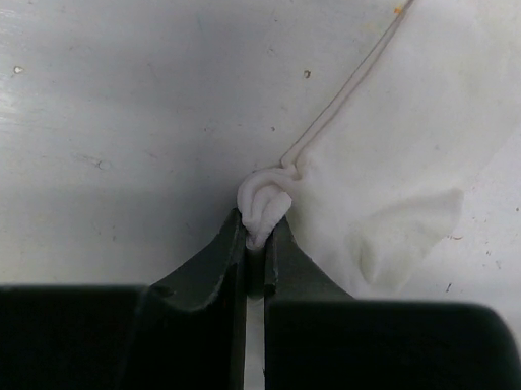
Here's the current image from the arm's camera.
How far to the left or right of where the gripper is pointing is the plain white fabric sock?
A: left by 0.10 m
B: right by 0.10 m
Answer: B
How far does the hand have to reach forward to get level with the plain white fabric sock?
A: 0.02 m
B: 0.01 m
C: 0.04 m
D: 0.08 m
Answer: D
